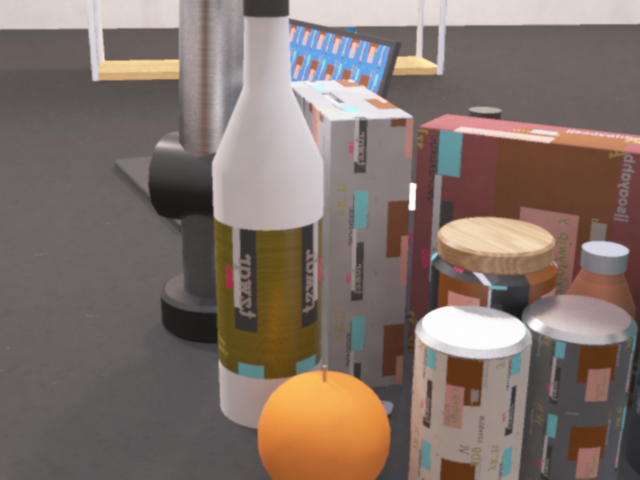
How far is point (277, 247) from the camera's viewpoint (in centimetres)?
57.9

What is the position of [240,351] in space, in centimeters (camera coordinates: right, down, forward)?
(-5.5, 7.8, 60.9)

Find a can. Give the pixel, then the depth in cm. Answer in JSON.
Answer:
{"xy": [576, 388], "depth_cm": 50.0}

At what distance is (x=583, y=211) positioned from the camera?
62.9cm

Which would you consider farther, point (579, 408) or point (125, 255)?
point (125, 255)

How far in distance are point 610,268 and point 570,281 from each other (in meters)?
0.073

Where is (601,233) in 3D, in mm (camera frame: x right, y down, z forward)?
(202, -5, 627)

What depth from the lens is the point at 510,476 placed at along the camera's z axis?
50.9 cm

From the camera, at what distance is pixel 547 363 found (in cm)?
50.4

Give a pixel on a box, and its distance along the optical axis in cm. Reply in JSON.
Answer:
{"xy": [362, 226], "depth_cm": 63.4}

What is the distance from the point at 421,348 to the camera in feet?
1.623

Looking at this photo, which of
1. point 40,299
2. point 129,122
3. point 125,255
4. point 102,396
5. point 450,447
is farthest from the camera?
point 129,122

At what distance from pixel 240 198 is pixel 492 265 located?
0.549 ft

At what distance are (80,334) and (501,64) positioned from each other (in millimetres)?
1852

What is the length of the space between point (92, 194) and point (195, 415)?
0.608m

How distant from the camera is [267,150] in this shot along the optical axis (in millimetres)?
564

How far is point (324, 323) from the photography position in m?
0.667

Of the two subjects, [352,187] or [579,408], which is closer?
[579,408]

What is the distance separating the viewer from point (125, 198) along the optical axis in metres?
1.160
